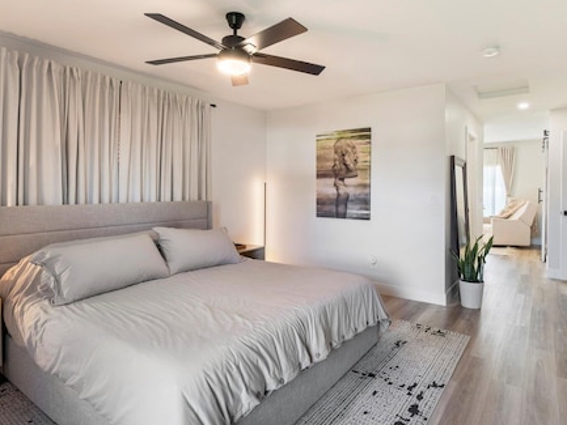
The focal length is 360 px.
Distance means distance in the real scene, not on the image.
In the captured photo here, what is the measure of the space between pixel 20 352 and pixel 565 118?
670cm

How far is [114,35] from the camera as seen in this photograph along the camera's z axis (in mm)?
2708

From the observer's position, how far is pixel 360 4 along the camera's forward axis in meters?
2.18

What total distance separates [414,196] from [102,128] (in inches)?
133

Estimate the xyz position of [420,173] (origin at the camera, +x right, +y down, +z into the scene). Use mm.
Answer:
(1585, -467, 4127)

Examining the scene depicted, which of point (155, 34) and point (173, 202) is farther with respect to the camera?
point (173, 202)

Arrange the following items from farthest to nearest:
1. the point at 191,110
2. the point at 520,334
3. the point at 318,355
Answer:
the point at 191,110 > the point at 520,334 > the point at 318,355

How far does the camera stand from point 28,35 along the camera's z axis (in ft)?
8.92

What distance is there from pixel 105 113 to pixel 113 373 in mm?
2499

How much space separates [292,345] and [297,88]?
3.05m

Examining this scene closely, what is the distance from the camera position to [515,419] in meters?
2.14

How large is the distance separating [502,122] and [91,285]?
22.2 feet

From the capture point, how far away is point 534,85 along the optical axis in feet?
12.9

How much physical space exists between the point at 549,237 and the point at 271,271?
4.53 metres

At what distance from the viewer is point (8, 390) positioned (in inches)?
96.1

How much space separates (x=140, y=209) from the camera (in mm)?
3493

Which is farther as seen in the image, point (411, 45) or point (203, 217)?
point (203, 217)

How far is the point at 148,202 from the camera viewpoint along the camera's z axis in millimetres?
3655

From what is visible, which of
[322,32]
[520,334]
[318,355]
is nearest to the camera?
[318,355]

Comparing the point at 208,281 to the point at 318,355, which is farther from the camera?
the point at 208,281

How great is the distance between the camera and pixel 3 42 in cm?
272

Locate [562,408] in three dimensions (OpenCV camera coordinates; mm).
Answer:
(1666, 1164, 2238)

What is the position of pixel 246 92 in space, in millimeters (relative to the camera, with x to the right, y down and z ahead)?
(-453, -1494, 4329)
